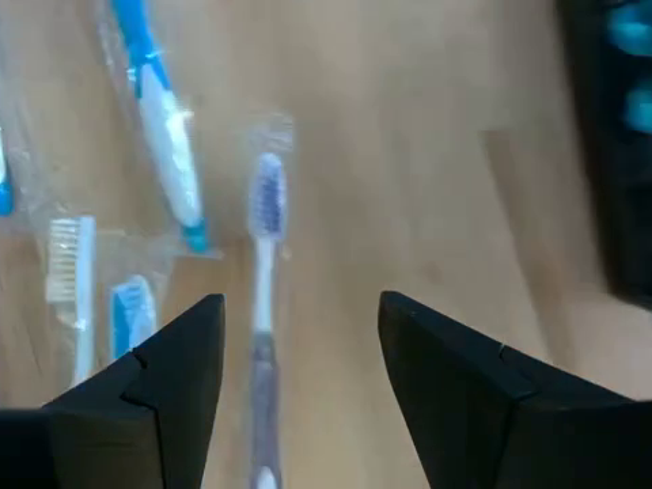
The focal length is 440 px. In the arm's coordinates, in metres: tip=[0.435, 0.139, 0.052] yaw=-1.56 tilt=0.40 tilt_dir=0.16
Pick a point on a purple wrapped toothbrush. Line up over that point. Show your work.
Purple wrapped toothbrush: at (264, 272)
Where the gripper would land: (305, 294)
Error right in the picture ≈ -0.015 m
Error up in the picture ≈ 0.008 m
Picture right, in the arm's axes = (cos(yaw), sin(yaw)) = (cos(-1.56), sin(-1.56)) = (0.011, -1.000)
Picture up, in the arm's axes = (-sin(yaw), cos(yaw)) = (1.000, 0.011)
Move = error right * picture right + error up * picture up = -0.015 * (0.011, -1.000) + 0.008 * (1.000, 0.011) = (0.008, 0.015) m
Goal = tip + move = (0.435, 0.139) + (0.008, 0.015) = (0.443, 0.154) m
Distance to move = sqrt(0.008^2 + 0.015^2) = 0.017 m
Lined up before the move (within 0.02 m)? 0.017 < 0.02, so yes
